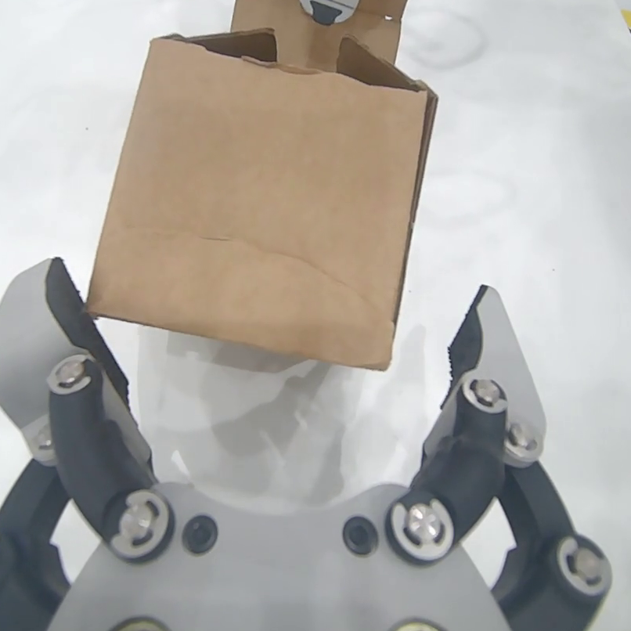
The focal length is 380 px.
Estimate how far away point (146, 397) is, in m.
0.159
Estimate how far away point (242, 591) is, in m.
0.052
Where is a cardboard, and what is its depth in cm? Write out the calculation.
Position in the image: (264, 200)
Edge pixels: (132, 116), (421, 174)
Apparent size = √((421 - 132)² + (174 - 116)²) = 295 px
Actual size ≈ 8.6 cm
Distance = focal length · actual size / apparent size = 380 · 8.6 / 295 = 11.1 cm
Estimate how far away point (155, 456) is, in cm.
15.0
